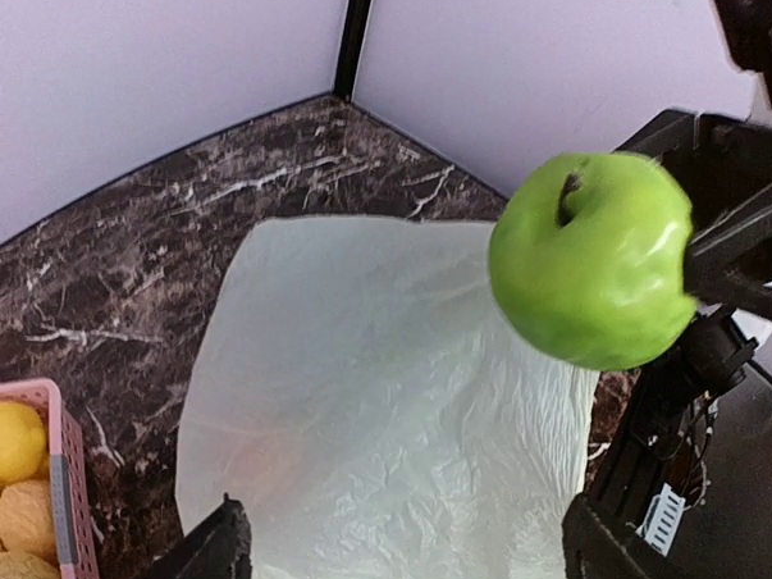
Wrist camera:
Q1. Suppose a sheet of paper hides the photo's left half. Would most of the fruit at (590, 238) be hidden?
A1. No

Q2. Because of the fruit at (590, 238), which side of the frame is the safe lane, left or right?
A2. Left

